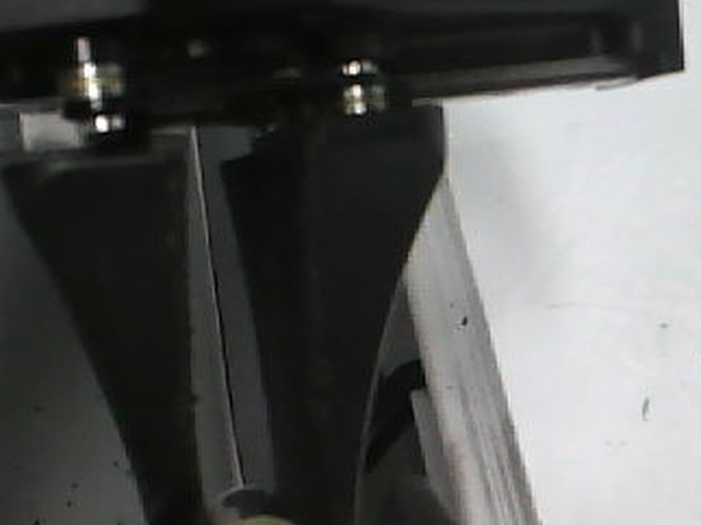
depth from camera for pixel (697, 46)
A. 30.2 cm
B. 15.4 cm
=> A. 30.2 cm
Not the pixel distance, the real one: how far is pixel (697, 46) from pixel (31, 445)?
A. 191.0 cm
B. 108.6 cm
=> B. 108.6 cm
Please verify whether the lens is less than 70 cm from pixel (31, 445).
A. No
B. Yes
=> A. No
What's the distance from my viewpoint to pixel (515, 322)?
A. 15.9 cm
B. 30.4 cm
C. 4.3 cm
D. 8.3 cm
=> B. 30.4 cm
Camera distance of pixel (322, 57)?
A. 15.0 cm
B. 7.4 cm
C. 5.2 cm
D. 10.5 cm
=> A. 15.0 cm
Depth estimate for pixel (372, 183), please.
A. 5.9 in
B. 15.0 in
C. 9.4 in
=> A. 5.9 in
